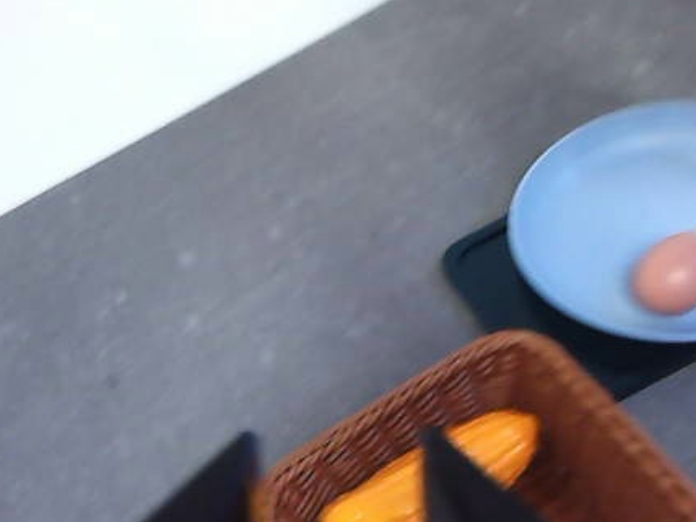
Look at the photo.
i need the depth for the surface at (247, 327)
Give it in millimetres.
About 582 mm
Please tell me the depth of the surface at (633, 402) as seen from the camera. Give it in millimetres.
About 450 mm
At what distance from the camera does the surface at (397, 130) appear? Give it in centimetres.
About 67.6 cm
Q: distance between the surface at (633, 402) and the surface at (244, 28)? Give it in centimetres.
About 54.1 cm
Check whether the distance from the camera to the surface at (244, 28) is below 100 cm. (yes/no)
Yes
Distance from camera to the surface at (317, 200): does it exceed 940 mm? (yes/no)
No
